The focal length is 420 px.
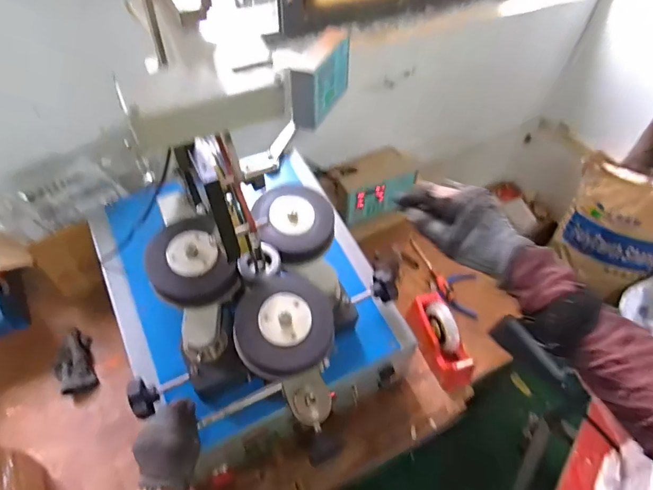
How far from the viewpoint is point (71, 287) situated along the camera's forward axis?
1.032 metres

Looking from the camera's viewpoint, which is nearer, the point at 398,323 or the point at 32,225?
the point at 398,323

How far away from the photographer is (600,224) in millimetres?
1484

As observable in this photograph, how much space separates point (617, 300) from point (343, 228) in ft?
3.875

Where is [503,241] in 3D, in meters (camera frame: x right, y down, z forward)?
(0.164, -0.004, 0.388)

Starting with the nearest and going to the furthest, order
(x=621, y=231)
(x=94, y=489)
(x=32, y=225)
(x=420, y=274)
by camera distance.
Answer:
(x=94, y=489) → (x=32, y=225) → (x=420, y=274) → (x=621, y=231)

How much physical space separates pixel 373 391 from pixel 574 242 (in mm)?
1159

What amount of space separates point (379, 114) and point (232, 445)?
1030 millimetres

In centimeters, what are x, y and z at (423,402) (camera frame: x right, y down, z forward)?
(21.8, 35.3, 93.6)

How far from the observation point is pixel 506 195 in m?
1.975

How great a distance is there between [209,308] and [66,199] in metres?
0.534

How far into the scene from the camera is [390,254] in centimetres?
113.8

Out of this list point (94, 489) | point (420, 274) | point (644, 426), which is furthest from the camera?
point (420, 274)

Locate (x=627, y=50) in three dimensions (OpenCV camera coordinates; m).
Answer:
(1.025, -0.661, 1.417)

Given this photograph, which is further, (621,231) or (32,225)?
(621,231)

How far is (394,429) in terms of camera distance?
0.862 m

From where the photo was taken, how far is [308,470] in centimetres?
80.5

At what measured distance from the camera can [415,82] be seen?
4.317 feet

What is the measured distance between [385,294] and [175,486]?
1.507ft

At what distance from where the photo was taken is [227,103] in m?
0.306

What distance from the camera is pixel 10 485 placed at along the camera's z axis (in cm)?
67.8

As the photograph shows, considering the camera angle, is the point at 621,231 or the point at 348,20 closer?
the point at 348,20

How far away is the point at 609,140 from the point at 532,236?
497mm
